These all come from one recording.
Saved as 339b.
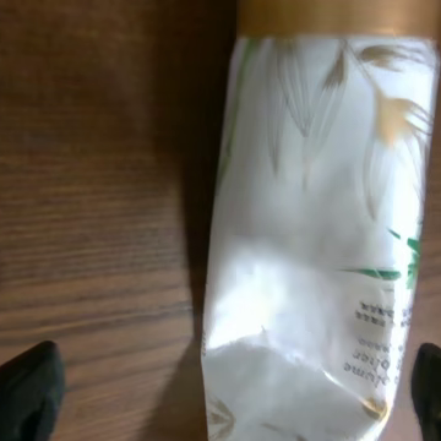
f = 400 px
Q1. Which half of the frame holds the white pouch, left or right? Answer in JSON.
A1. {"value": "right"}

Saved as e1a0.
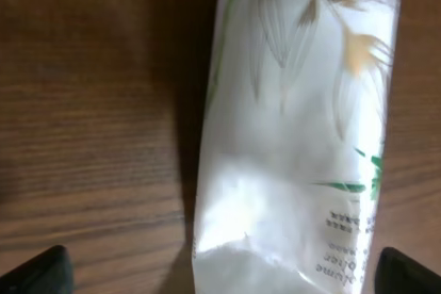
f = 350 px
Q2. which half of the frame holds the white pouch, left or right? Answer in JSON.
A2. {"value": "right"}

